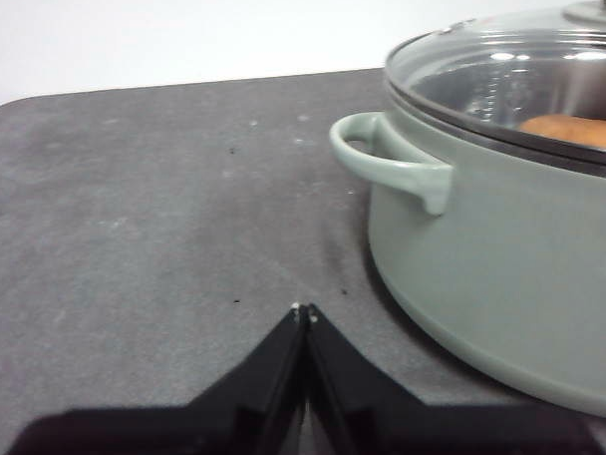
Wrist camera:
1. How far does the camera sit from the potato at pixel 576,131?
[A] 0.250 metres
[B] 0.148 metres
A
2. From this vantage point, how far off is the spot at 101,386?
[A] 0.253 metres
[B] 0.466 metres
A
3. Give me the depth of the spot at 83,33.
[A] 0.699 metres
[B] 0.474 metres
A
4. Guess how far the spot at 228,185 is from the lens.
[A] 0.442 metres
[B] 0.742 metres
A
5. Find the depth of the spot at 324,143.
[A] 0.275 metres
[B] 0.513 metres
B
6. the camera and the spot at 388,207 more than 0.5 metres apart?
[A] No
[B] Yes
A
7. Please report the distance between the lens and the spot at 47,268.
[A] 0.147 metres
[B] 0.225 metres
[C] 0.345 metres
C
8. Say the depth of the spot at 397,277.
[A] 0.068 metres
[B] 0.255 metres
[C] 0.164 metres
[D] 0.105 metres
B
